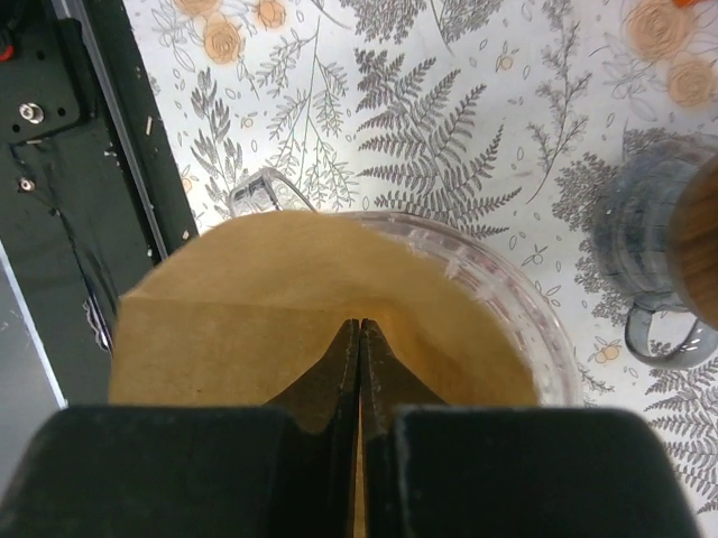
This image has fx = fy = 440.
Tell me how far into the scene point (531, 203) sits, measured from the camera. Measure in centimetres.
about 29.9 centimetres
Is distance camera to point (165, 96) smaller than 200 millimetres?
no
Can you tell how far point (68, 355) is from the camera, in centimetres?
about 36.0 centimetres
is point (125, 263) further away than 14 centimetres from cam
yes
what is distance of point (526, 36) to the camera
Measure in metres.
about 0.280 metres
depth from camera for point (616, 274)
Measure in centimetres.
about 27.2 centimetres
